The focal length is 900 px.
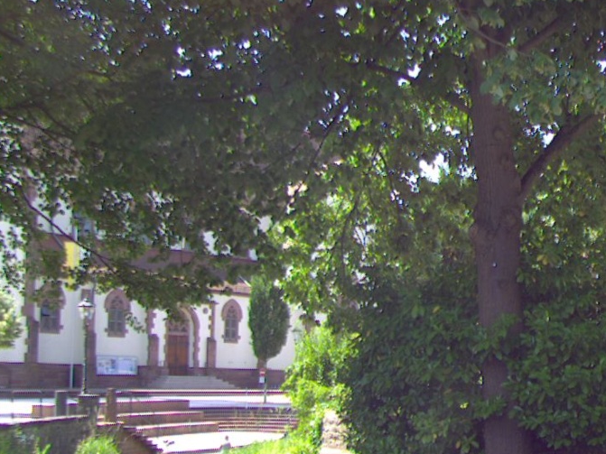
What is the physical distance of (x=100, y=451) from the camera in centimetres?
2438

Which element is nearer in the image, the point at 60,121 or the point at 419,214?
the point at 60,121

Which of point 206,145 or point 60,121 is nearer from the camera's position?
point 206,145

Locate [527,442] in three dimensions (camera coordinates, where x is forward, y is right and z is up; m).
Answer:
(9.37, 2.44, -2.24)

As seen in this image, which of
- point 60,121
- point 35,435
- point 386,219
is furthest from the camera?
point 35,435

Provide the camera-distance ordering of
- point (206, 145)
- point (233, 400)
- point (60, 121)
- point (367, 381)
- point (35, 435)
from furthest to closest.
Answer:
1. point (233, 400)
2. point (35, 435)
3. point (60, 121)
4. point (206, 145)
5. point (367, 381)

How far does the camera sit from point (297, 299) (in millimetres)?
15692

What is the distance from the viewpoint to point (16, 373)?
51309mm

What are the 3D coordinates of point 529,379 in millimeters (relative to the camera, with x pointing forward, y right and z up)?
(10109, 2631, -1690)

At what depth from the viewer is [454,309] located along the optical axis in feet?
32.3

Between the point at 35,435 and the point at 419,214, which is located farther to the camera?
the point at 35,435

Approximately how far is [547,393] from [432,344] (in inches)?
58.8

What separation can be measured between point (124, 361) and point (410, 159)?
4518 cm

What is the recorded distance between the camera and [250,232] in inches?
537

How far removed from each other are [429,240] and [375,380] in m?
5.31

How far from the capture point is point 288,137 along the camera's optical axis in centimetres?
1319

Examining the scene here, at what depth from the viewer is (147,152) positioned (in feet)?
37.4

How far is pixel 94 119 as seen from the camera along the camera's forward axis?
12.0 m

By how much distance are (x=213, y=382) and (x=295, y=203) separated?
4606 cm

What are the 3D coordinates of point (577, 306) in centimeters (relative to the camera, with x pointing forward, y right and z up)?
(1009, 318, -87)

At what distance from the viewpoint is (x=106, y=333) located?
2246 inches

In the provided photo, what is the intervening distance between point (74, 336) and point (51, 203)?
1732 inches

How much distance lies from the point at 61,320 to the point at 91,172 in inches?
1811
